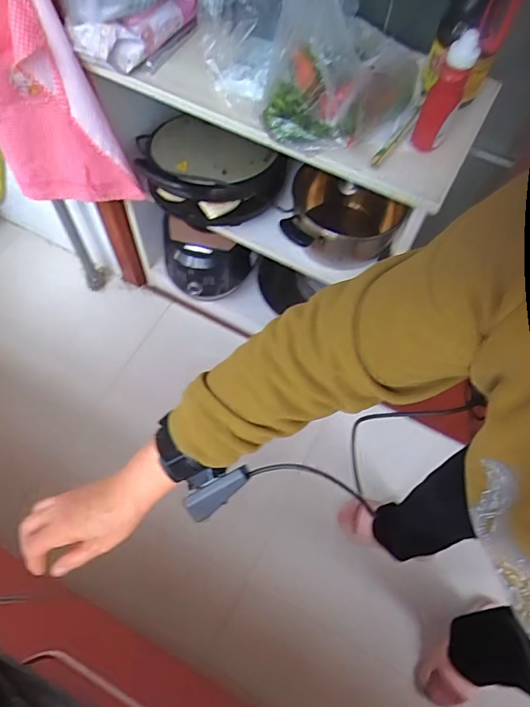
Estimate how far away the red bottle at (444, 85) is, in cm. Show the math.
Endpoints: (476, 29), (418, 151)
Physical size ≈ 20.4 cm
Size in the image = √((476 − 418)² + (151 − 29)²) = 135 px
Focal length ≈ 480 px
Depth = focal length × physical size ÷ size in the image = 480 × 20.4 ÷ 135 = 72.5 cm
